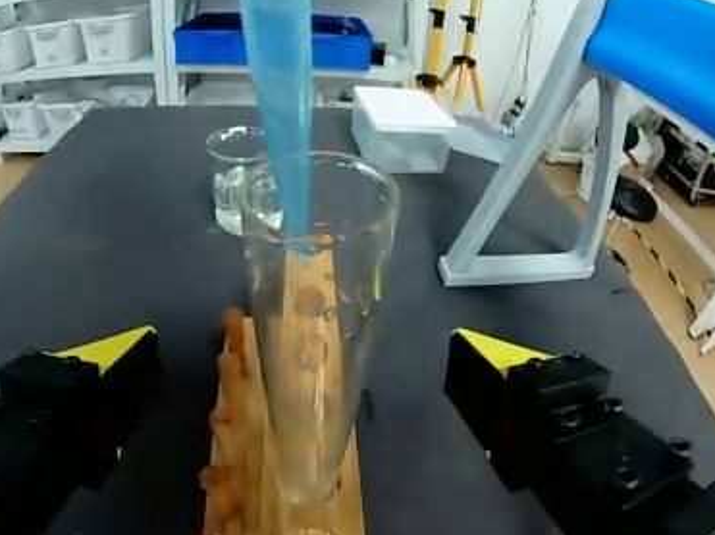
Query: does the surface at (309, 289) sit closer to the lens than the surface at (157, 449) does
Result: Yes.
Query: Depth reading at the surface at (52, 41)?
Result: 126.8 centimeters.
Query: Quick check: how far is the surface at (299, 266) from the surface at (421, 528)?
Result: 20.1 centimeters.
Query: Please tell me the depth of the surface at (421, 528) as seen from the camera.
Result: 19.2 centimeters.
